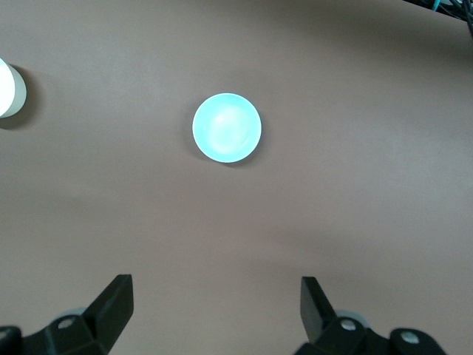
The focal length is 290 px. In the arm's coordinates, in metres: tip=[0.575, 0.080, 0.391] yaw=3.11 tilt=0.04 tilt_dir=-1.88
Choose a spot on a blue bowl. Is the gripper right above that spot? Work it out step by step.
Blue bowl: pixel (227, 128)
Where the gripper would land: (229, 193)
Error right in the image ≈ -0.001 m
Error up in the image ≈ 0.122 m
Image right, in the arm's axes = (cos(yaw), sin(yaw)) = (cos(3.11), sin(3.11)) = (-1.000, 0.032)
Image up, in the arm's axes = (-sin(yaw), cos(yaw)) = (-0.032, -1.000)
Move = error right × image right + error up × image up = -0.001 × (-1.000, 0.032) + 0.122 × (-0.032, -1.000) = (-0.003, -0.122) m
New position = tip + move = (0.575, 0.080) + (-0.003, -0.122) = (0.572, -0.042) m
Length of the move = √((-0.003)² + (-0.122)²) = 0.122 m
Lined up (within 0.02 m)? 0.122 ≥ 0.02, so no
